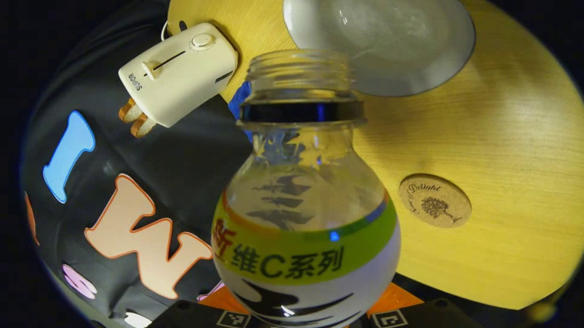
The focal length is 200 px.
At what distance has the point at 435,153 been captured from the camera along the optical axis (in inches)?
5.22

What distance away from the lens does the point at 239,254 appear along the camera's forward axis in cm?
5.9

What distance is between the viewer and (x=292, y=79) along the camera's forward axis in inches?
2.57

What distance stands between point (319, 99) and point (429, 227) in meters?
0.266

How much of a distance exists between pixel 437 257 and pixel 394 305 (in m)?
0.310

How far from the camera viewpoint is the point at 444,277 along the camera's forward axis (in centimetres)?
27.8

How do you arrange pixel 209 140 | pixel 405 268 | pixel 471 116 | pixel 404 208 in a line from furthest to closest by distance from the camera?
pixel 209 140, pixel 405 268, pixel 404 208, pixel 471 116

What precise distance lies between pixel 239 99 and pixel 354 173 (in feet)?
0.975

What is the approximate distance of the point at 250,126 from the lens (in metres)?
0.069

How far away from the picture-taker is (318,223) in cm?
5.7

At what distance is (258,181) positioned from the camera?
6.9cm

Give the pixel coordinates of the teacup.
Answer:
(380,25)

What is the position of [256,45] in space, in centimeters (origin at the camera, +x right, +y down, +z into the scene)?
(-5.0, -17.3, 20.5)

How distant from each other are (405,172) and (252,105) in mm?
175

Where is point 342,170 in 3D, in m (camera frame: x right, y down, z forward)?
(0.018, 0.003, 0.068)

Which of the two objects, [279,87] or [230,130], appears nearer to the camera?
[279,87]

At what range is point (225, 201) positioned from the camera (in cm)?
7.3

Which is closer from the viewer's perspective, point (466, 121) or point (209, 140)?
point (466, 121)
